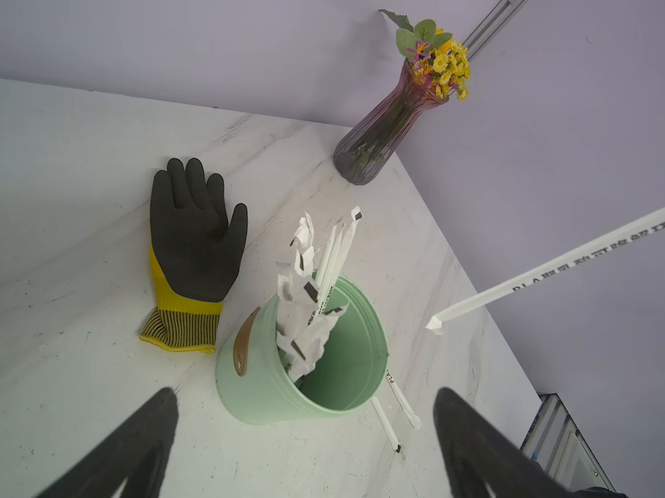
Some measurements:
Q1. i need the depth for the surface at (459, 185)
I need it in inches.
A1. The depth is 29.0 in.

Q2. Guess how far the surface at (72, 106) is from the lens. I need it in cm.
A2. 32.7 cm.

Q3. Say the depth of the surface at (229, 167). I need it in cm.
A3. It's roughly 43.0 cm from the lens.

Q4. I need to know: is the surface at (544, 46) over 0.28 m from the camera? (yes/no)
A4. yes

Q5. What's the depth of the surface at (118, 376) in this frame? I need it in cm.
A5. About 24.8 cm from the camera.

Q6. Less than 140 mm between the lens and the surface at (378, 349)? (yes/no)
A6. no

